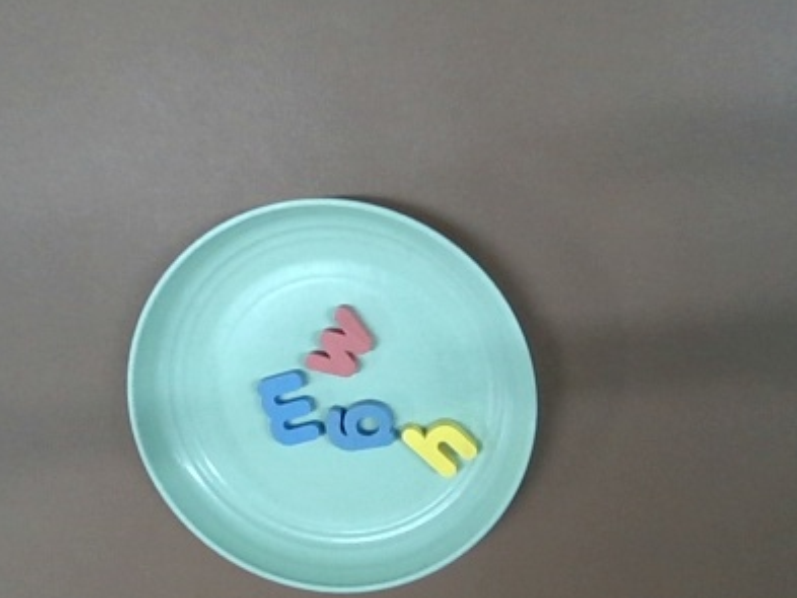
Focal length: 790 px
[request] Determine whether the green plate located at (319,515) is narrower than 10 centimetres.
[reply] no
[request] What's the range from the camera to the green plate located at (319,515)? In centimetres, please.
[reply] 41.8 centimetres
